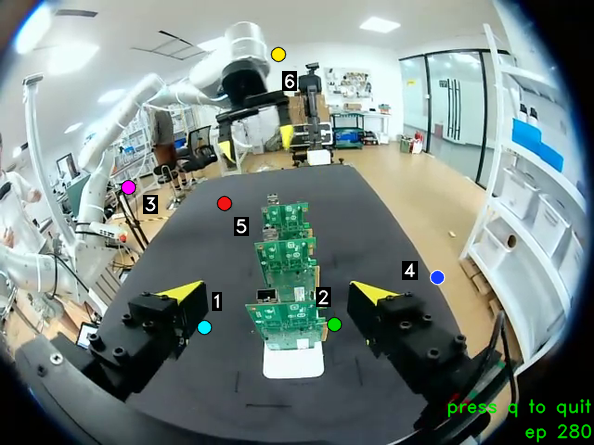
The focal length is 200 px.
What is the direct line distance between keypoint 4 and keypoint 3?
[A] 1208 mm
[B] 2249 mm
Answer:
B
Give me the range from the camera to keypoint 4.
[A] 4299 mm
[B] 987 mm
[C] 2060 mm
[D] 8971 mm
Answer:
B
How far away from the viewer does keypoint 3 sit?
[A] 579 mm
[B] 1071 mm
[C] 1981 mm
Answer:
B
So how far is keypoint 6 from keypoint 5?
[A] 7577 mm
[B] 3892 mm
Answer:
B
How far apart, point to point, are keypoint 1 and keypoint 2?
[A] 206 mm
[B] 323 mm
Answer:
A
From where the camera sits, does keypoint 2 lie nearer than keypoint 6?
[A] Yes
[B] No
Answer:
A
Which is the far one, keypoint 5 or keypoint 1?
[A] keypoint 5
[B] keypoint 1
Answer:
A
